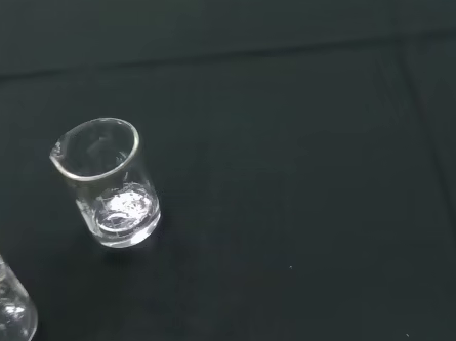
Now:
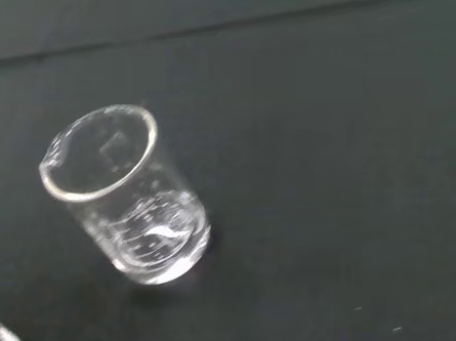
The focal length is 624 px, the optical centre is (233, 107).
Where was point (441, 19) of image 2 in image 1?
[319, 71]
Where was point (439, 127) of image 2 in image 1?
[317, 144]
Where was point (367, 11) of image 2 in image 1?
[268, 61]
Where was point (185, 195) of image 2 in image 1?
[147, 185]
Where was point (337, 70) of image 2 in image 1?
[248, 102]
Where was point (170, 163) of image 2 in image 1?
[141, 161]
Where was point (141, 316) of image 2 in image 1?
[113, 270]
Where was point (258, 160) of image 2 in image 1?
[193, 163]
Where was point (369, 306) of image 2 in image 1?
[272, 256]
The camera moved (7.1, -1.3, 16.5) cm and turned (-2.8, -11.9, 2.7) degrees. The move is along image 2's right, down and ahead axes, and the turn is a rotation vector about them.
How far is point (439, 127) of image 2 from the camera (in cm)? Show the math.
Match in image 1: (317, 144)
Lens distortion: small
Without the rotation = (317, 144) rotated by (2.8, 11.9, -2.7) degrees = (456, 107)
Shift in y = 107 - 127 = -20 px
Pixels from centre = 107 - 107 = 0 px
Depth = (focal length · move down - pixels from centre · move ahead) / shift = (624 · (-1.3) - 0 · 16.5) / (-20) = (-811.2 - 0) / (-20) = -811.2 / (-20) = 40.6 cm
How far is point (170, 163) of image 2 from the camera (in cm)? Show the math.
Match in image 1: (141, 161)
Lens distortion: small
Without the rotation = (141, 161) rotated by (2.8, 11.9, -2.7) degrees = (273, 131)
Shift in x = 273 - 170 = 103 px
Pixels from centre = 273 - 233 = 40 px
Depth = (focal length · move right - pixels from centre · move ahead) / shift = (624 · 7.1 - 40 · 16.5) / 103 = (4430.4 - 660) / 103 = 3770.4 / 103 = 36.6 cm
